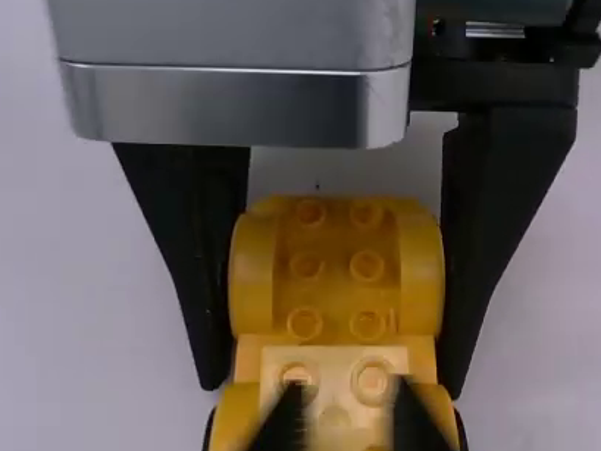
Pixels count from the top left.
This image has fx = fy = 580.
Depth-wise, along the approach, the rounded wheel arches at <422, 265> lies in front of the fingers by 5 centimetres.
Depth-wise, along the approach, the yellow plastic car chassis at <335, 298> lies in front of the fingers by 4 centimetres.
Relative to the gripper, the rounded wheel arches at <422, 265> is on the right.
